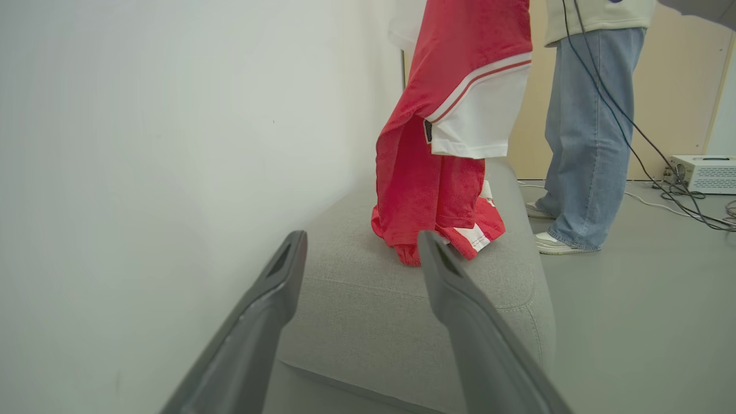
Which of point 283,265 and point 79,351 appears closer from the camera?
point 283,265

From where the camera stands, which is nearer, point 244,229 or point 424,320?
point 424,320

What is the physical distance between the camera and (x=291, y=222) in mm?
976

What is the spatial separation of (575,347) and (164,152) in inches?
44.58

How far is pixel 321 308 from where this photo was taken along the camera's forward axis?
53.7cm

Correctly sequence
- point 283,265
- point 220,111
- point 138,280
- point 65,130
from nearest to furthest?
point 283,265, point 65,130, point 138,280, point 220,111

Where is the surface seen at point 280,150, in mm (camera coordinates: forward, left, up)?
(898, 286, 221)

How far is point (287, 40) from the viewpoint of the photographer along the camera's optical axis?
870mm

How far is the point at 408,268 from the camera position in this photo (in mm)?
507

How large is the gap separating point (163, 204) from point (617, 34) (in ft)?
4.47

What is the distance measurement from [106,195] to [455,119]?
628 mm

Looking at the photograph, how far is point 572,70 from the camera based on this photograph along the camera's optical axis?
0.94m

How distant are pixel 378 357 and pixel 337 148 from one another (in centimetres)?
89.9

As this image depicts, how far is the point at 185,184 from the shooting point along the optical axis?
63.6cm

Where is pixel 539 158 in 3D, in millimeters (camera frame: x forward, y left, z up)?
(1851, -1140, 402)

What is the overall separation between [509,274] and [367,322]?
0.26m

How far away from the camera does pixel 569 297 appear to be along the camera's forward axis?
90.2 cm

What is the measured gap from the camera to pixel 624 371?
2.143ft

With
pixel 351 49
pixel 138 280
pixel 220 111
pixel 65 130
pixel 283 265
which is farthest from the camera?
pixel 351 49

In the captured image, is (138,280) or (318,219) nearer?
(138,280)

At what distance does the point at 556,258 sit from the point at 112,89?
56.47 inches

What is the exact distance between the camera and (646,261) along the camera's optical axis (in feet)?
3.40

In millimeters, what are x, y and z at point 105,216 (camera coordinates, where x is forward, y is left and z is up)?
(504, 499, 4)
